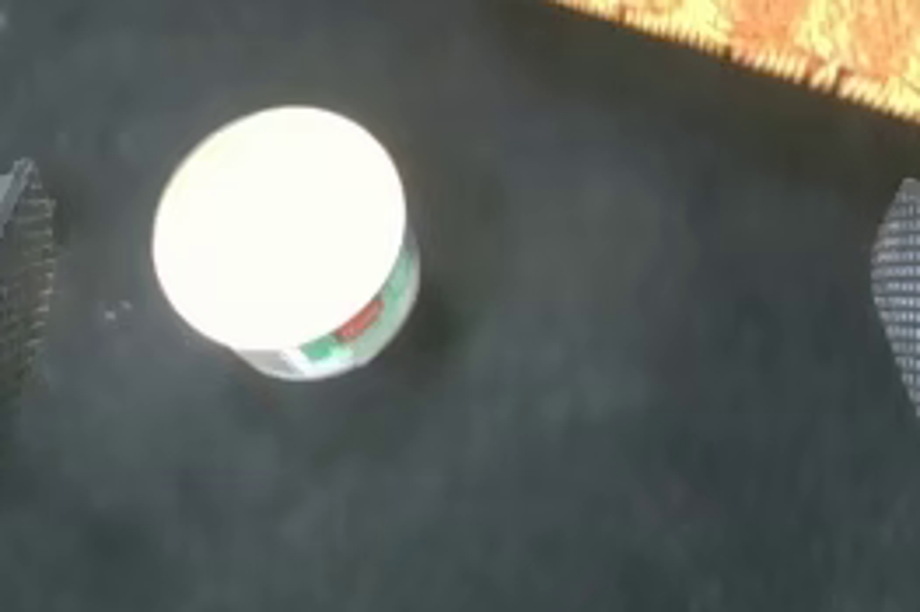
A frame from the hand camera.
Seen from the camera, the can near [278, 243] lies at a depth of 29.3 cm.
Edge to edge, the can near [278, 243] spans 6.9 cm.
